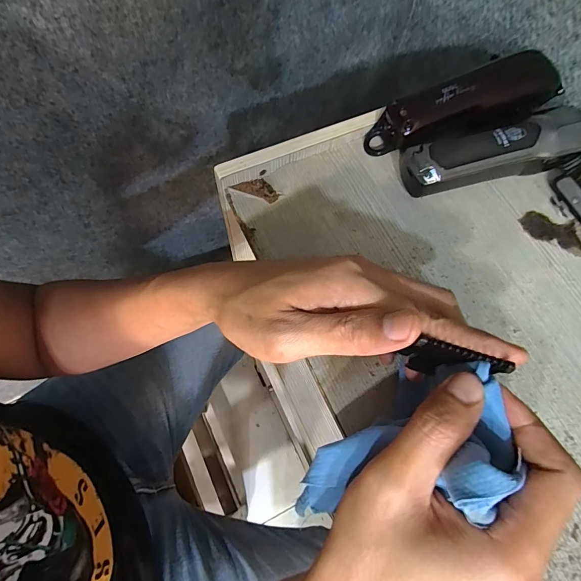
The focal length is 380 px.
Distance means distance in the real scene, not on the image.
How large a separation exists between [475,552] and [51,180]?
584 mm

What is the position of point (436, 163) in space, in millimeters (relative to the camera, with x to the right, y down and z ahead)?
(107, -94, 279)

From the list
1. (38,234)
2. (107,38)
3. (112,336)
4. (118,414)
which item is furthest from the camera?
(38,234)

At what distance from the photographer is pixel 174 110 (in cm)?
50.1

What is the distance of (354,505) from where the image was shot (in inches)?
7.05

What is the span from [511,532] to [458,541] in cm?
2.1

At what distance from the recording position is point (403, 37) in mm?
508

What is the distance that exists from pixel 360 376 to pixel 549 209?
8.45 inches

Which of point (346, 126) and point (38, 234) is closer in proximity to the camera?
point (346, 126)

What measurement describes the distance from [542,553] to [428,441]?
0.181 feet

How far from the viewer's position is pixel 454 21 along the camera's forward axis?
0.436 metres

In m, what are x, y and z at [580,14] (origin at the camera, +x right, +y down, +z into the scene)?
(0.247, -0.235, 0.325)

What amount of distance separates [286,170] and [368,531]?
0.856 ft

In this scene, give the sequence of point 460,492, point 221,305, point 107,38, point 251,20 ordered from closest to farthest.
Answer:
point 460,492 → point 221,305 → point 107,38 → point 251,20

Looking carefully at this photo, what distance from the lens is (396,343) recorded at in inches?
6.75

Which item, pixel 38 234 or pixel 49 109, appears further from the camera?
pixel 38 234

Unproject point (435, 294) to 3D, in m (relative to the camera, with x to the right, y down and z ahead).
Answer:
(0.080, 0.002, 0.208)

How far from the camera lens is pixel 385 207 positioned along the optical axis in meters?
0.309

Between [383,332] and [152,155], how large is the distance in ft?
1.630

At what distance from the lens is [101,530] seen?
1.221ft

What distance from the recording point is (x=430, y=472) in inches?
6.66

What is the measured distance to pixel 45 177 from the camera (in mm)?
492

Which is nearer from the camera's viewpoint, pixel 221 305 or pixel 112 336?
pixel 221 305
